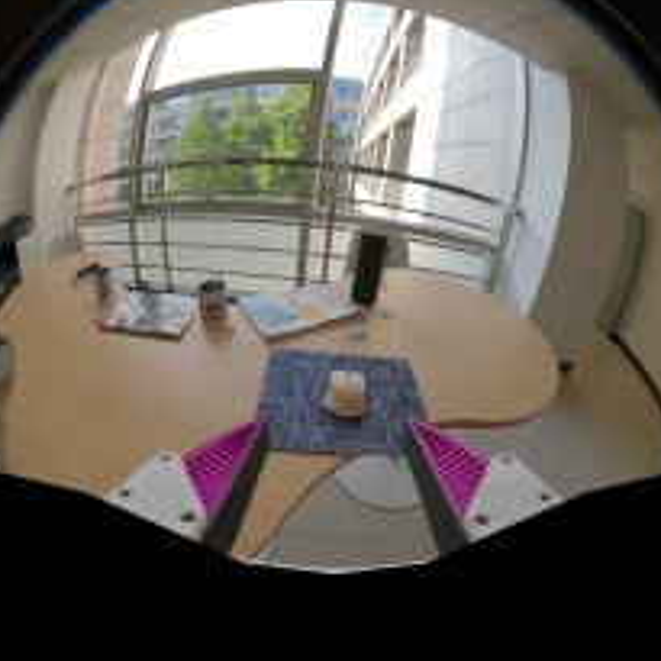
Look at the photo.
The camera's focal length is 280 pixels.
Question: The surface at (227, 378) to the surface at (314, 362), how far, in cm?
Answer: 18.0 centimeters

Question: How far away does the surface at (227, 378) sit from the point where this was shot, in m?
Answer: 0.511 meters

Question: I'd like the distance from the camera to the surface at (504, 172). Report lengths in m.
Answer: 1.684 meters

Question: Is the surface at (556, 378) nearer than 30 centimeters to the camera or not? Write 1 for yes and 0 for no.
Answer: 0

